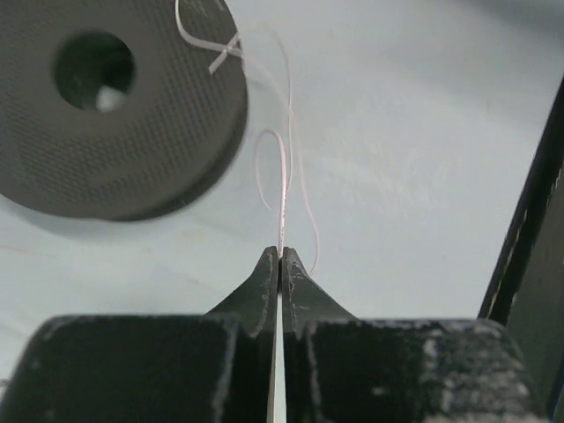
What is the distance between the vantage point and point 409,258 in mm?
295

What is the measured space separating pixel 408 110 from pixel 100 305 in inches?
12.22

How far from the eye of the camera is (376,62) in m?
0.304

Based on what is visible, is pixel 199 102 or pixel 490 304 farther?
pixel 490 304

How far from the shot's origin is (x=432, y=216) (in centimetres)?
29.8

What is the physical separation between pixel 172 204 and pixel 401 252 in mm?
198

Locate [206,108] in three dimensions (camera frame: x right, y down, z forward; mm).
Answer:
(-52, -70, 227)

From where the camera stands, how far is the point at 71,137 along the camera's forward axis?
0.733 feet

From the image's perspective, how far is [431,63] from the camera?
30.6 cm

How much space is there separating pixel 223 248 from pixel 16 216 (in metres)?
0.173

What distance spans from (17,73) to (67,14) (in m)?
0.051

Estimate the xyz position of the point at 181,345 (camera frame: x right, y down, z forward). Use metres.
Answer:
(-0.010, 0.012, 0.033)

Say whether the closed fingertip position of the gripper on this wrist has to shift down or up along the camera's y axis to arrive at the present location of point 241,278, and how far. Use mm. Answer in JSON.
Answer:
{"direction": "down", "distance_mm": 36}

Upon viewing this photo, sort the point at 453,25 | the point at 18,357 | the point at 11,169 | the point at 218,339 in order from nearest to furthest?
the point at 218,339
the point at 11,169
the point at 18,357
the point at 453,25

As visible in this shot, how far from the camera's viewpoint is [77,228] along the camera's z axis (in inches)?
11.15

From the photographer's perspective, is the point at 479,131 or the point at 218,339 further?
the point at 479,131

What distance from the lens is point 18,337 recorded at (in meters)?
0.276

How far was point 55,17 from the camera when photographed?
22.8 centimetres

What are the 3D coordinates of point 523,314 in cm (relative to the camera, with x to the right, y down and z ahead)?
(20.5, 8.6, 29.3)

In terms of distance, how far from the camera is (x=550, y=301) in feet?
0.965

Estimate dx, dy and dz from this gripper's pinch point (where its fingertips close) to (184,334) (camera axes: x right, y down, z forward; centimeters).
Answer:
(-0.8, -0.6, -11.6)

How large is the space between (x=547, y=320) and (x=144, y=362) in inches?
14.26

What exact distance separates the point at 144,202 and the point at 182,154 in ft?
0.130

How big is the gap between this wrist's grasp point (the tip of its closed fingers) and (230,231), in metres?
0.147

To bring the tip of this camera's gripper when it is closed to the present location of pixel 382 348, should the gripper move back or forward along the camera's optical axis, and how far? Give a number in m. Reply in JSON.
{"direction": "back", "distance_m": 0.117}

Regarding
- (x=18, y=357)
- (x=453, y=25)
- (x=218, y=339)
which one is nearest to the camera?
(x=218, y=339)

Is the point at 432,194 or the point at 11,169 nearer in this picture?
the point at 11,169
